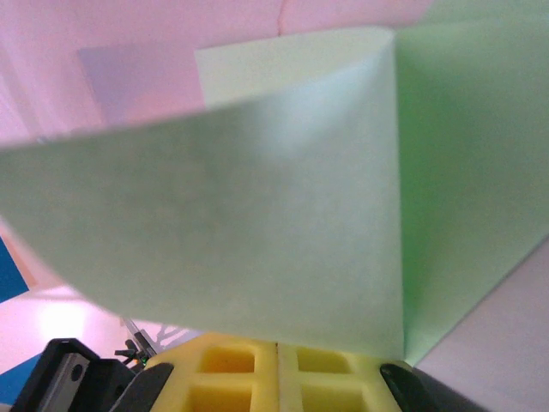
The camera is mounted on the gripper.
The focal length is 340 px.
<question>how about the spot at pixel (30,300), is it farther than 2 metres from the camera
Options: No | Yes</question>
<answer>No</answer>
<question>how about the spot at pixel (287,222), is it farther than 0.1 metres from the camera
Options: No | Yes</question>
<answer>No</answer>
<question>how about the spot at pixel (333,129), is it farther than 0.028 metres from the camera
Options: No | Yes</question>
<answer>Yes</answer>
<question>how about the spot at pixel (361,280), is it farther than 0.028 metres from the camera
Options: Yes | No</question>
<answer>Yes</answer>
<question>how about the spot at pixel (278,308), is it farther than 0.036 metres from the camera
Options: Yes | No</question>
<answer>Yes</answer>
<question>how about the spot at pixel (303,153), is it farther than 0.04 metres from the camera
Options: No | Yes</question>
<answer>Yes</answer>
